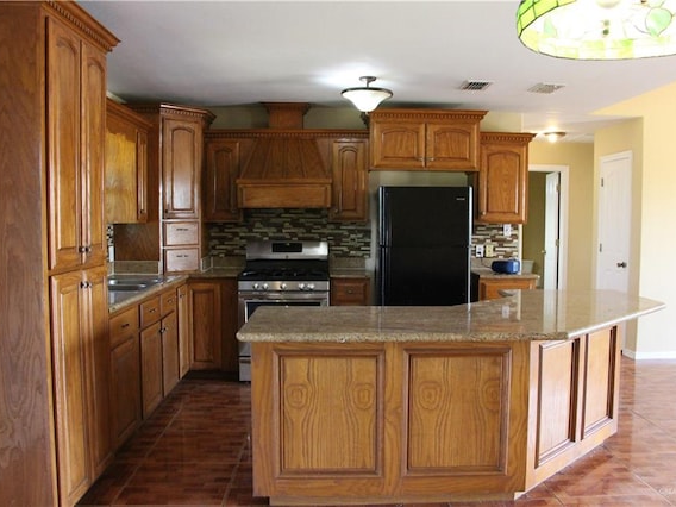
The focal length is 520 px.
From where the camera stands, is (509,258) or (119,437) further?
(509,258)

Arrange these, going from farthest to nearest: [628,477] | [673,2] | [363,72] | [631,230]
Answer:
[631,230], [363,72], [628,477], [673,2]

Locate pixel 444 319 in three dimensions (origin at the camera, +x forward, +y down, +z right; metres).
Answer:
(2.36, 0.30, 0.49)

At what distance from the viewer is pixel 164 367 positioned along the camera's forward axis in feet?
11.6

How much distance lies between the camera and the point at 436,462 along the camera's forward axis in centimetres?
228

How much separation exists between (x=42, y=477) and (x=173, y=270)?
2.31 meters

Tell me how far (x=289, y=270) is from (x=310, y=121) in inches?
53.8

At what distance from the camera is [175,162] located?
417 centimetres

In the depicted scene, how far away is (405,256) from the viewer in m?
4.22

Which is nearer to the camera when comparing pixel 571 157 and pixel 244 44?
pixel 244 44

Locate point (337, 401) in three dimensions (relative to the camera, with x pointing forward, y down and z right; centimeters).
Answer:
(222, 64, 0)

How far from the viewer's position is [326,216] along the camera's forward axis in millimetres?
4713

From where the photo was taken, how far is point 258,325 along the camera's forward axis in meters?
2.23

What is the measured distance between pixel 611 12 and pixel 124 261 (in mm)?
3721

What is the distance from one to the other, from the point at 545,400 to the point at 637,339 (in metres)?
3.02

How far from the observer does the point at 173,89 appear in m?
3.96

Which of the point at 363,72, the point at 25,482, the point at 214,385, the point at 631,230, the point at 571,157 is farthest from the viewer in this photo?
the point at 571,157

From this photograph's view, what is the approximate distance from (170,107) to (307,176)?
1.20 metres

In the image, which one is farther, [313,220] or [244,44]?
[313,220]

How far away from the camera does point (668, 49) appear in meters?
1.77

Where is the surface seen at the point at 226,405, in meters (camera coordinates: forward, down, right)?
(3.67, 1.08, -0.79)

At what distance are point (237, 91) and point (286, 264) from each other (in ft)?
5.02

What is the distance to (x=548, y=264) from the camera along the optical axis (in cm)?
695
